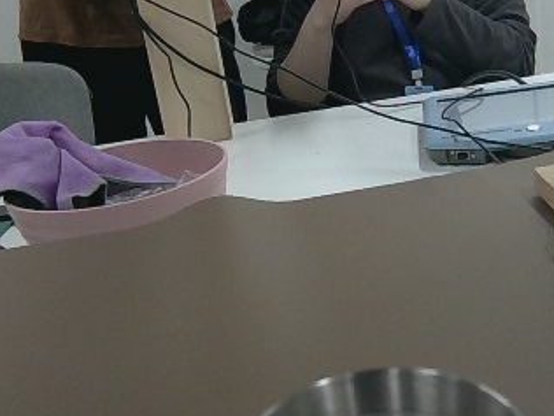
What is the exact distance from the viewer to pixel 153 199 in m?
0.673

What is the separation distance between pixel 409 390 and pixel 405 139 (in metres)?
0.872

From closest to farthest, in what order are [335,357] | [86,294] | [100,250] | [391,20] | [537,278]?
[335,357] < [537,278] < [86,294] < [100,250] < [391,20]

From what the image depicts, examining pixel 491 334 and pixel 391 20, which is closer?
pixel 491 334

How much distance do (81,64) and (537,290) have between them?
1.324 m

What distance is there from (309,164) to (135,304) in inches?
22.48

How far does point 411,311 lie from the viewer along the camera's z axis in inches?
16.11

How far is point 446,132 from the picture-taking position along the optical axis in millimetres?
947

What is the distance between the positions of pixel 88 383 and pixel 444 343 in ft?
0.552

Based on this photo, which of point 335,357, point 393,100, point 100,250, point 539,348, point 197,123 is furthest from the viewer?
point 393,100

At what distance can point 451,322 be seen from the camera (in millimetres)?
393

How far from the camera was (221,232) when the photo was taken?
21.71 inches

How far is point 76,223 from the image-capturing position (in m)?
0.664

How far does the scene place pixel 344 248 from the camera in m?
0.495

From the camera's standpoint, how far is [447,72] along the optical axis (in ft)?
4.431

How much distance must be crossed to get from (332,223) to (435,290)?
124mm

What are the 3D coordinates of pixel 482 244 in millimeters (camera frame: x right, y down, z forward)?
(120, 22, 467)

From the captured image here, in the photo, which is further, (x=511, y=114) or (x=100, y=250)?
(x=511, y=114)

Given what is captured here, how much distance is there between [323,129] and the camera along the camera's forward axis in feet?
3.816

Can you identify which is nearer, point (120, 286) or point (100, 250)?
point (120, 286)

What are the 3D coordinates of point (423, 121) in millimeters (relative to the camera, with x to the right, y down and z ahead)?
(187, -110, 1027)

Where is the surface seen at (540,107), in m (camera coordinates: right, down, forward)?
(0.327, -0.124, 0.981)

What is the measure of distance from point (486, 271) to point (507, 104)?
25.05 inches
